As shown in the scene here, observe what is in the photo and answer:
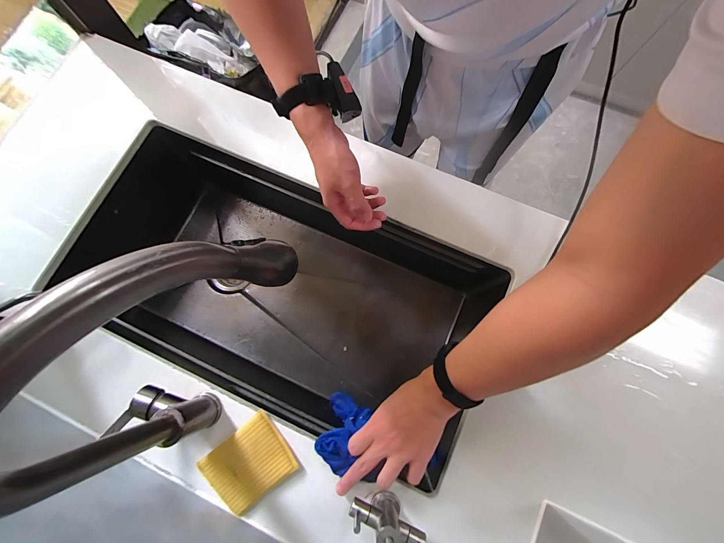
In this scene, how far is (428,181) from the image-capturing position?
54.5cm

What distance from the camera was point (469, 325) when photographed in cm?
64.2

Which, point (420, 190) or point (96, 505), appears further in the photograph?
point (420, 190)

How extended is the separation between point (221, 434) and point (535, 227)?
58.1cm

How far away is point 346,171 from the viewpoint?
0.400 metres

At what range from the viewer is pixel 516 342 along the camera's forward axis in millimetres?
279

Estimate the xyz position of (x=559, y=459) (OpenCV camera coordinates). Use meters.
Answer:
(0.270, 0.256, 0.421)

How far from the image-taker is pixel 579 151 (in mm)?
1322

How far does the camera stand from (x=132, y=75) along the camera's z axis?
2.011ft

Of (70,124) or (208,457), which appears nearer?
(208,457)

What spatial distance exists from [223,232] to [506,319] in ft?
2.194

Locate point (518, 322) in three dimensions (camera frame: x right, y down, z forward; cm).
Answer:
(14.3, 4.7, 28.1)

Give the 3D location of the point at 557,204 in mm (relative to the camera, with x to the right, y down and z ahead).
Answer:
(830, -285, 1308)

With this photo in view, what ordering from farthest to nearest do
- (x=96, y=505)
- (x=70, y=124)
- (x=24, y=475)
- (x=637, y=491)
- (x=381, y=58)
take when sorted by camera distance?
(x=70, y=124) → (x=381, y=58) → (x=637, y=491) → (x=96, y=505) → (x=24, y=475)

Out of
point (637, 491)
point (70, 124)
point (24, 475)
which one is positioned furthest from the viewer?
point (70, 124)

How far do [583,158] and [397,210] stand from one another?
1.226 m

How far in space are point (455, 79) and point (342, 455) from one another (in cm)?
60.4

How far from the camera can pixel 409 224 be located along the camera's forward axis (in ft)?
1.730

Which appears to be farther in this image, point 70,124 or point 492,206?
point 70,124

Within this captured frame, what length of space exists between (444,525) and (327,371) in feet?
1.113

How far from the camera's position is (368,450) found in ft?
1.330

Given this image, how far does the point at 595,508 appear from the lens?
40.3 cm

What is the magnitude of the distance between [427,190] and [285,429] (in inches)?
17.48
